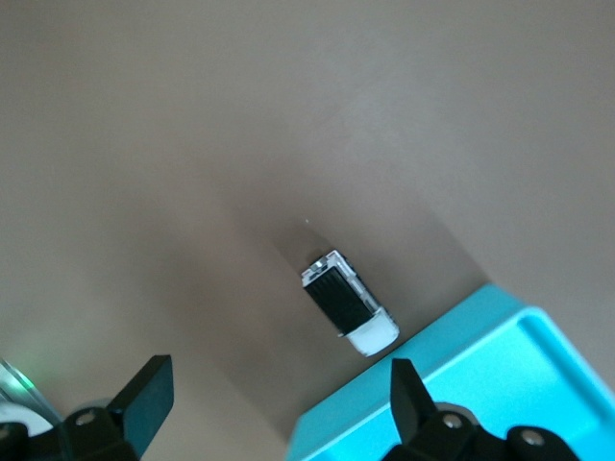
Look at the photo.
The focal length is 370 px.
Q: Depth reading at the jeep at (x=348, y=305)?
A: Close to 38.8 cm.
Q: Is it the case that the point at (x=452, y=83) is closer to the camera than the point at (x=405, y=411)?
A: No
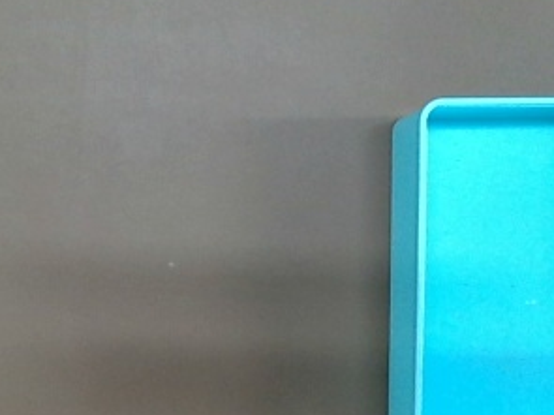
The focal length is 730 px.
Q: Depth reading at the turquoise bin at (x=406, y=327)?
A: Close to 53.7 cm.
